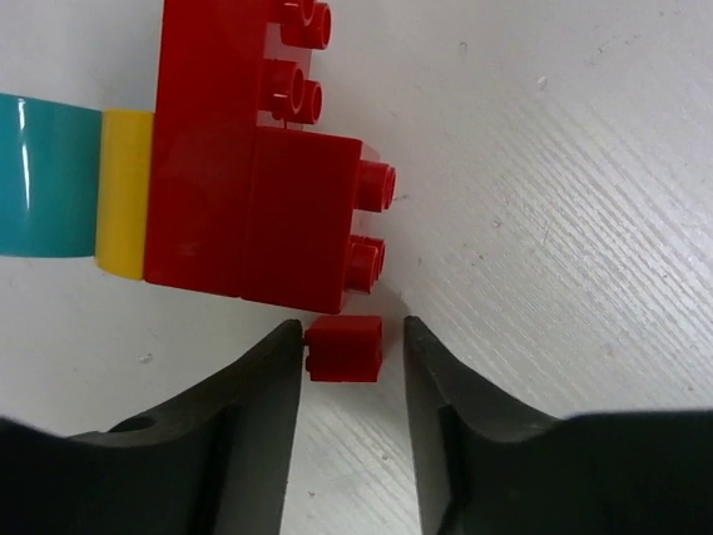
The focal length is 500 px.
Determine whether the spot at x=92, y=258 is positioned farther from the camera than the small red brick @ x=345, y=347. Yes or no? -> Yes
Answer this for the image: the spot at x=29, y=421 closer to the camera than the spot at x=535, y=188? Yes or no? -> No
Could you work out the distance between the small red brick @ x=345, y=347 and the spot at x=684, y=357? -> The actual distance between the small red brick @ x=345, y=347 and the spot at x=684, y=357 is close to 9.8 cm.
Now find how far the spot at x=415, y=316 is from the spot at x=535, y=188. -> Going straight from the spot at x=535, y=188 to the spot at x=415, y=316 covers 5.1 cm.
